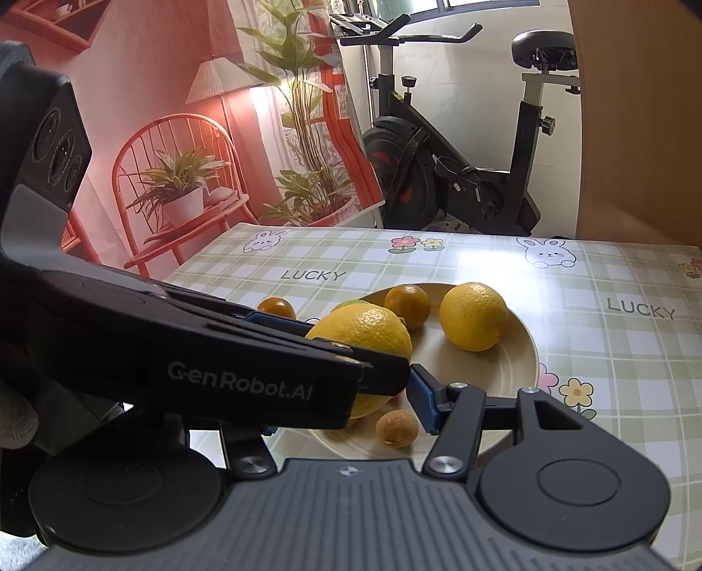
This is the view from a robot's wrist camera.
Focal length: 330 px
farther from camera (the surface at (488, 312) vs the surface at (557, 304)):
surface at (557, 304)
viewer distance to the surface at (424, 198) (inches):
45.7
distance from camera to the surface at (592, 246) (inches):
13.6
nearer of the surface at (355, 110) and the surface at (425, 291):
surface at (425, 291)
